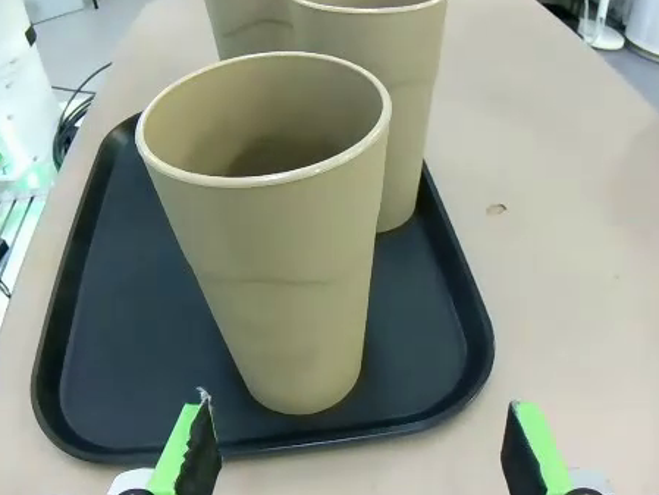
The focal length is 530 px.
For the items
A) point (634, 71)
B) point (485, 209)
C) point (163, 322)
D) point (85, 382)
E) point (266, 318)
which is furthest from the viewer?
point (634, 71)

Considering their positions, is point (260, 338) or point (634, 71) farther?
point (634, 71)

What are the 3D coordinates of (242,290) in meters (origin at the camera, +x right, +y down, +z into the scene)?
(-0.030, 0.015, 0.183)

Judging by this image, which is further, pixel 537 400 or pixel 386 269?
pixel 386 269

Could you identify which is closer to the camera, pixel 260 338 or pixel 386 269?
pixel 260 338

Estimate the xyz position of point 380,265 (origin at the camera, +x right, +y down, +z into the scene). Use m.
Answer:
(0.032, 0.011, 0.334)

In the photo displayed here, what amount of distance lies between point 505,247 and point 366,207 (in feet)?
0.654

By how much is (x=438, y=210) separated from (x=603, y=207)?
0.140m

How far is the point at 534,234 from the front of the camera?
1.154ft

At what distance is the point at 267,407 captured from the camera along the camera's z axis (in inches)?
10.51

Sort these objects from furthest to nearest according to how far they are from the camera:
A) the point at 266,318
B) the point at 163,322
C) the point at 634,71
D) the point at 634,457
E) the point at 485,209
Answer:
the point at 634,71
the point at 485,209
the point at 163,322
the point at 634,457
the point at 266,318

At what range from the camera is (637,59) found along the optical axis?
2489 millimetres

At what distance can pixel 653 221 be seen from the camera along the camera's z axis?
0.357 meters

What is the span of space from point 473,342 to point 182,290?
18.0 centimetres

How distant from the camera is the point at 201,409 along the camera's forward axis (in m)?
0.132

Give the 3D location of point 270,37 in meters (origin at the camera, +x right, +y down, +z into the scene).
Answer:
(-0.042, -0.148, 0.354)

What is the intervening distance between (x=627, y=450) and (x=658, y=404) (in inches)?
1.50

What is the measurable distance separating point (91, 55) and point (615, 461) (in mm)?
3156

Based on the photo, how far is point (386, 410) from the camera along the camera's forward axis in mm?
262

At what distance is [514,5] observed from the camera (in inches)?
26.75

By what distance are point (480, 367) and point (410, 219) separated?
0.129m

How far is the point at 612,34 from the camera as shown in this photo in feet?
8.441

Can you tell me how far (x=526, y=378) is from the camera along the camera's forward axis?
0.896ft
